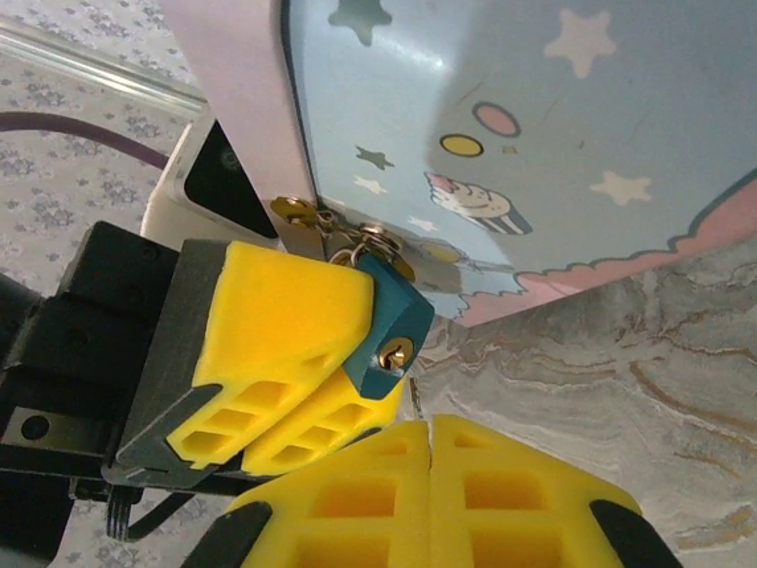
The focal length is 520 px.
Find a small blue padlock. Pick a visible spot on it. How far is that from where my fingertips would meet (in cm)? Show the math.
Where the fingertips would meet: pixel (429, 446), depth ≈ 9.3 cm
Small blue padlock: pixel (376, 366), depth ≈ 11.0 cm
Ahead = object depth - fingertip depth = 11.0 - 9.3 = 1.7 cm
Right of the fingertips ≈ -1.1 cm
Down from the fingertips ≈ -1.1 cm
Distance = √(ahead² + right² + down²) = √(1.7² + (-1.1)² + (-1.1)²) = 2.3 cm
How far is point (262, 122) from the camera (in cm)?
9.1
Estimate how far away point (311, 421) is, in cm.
12.6
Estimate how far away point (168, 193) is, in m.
0.182
